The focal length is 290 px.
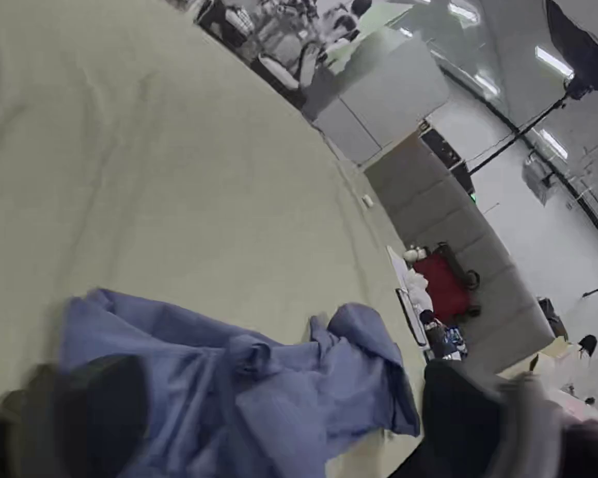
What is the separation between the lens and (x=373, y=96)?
307.9cm

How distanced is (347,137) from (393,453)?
3.514 meters

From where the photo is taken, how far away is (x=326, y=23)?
2369 mm

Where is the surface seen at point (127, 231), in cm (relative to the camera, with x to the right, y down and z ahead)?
(-14.0, -0.5, 21.3)

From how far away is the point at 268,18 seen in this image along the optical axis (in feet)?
9.702

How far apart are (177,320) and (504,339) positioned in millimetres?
1057

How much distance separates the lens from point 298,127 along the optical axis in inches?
36.55

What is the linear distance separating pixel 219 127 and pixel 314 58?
282.5 cm

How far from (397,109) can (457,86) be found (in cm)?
575.5

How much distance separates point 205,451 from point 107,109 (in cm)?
33.5

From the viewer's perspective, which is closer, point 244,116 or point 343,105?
point 244,116

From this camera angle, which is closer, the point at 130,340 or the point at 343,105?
the point at 130,340

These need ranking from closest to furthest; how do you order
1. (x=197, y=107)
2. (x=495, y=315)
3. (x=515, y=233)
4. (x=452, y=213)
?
(x=197, y=107) → (x=495, y=315) → (x=452, y=213) → (x=515, y=233)

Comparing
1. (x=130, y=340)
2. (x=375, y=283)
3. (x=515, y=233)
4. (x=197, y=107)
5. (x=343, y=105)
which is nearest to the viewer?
(x=130, y=340)

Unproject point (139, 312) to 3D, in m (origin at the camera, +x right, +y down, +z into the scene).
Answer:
(-0.105, 0.050, 0.173)

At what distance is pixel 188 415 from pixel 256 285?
0.564ft

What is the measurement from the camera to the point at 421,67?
111.98 inches

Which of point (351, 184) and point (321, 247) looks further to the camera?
point (351, 184)

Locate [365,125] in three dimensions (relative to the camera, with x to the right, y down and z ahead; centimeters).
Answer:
(81.9, -137.8, 335.6)

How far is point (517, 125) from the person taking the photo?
5835 mm

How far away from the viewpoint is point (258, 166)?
1.606 feet

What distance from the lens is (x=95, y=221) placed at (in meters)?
0.191

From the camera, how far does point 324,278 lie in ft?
1.491
